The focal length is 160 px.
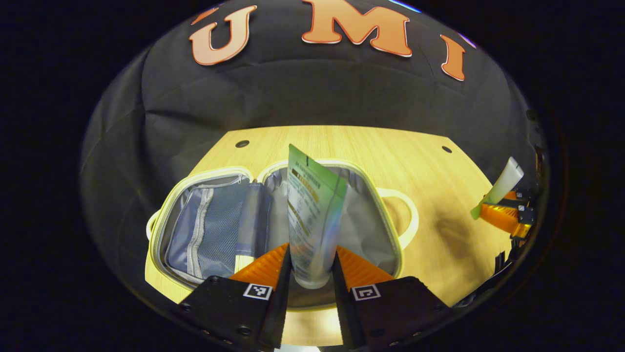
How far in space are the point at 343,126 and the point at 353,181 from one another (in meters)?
0.389

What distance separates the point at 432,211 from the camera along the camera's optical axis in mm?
297

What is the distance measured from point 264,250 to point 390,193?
0.263 metres

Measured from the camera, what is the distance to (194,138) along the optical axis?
0.564 m

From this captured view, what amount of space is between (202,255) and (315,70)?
0.624m

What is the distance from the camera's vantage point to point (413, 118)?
1.698 feet

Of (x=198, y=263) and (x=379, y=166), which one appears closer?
(x=198, y=263)

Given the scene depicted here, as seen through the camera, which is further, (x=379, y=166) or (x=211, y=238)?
(x=379, y=166)

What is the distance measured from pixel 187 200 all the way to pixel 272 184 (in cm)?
21.5

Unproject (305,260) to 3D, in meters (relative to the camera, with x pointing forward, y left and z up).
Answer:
(0.099, 0.004, -0.067)

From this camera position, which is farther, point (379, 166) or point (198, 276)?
point (379, 166)

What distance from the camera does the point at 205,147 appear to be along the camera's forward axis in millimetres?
618

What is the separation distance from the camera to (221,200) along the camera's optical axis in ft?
0.941

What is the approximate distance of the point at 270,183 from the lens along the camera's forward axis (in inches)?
12.64

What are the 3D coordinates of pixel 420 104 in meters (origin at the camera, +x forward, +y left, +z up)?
(0.453, -0.447, 0.346)

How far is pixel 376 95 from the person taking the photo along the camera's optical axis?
46.6cm

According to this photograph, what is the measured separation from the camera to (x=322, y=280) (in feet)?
0.356
